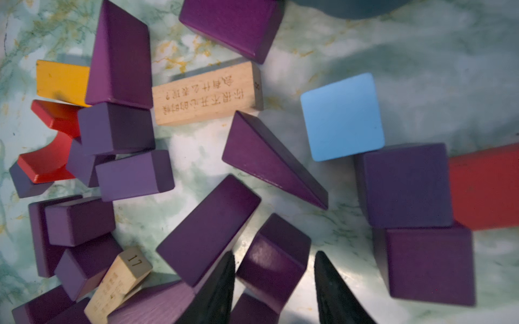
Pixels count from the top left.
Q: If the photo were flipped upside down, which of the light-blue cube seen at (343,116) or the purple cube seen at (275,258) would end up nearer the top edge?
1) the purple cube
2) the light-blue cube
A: 1
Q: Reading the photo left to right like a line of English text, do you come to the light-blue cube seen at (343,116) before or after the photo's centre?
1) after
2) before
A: 1
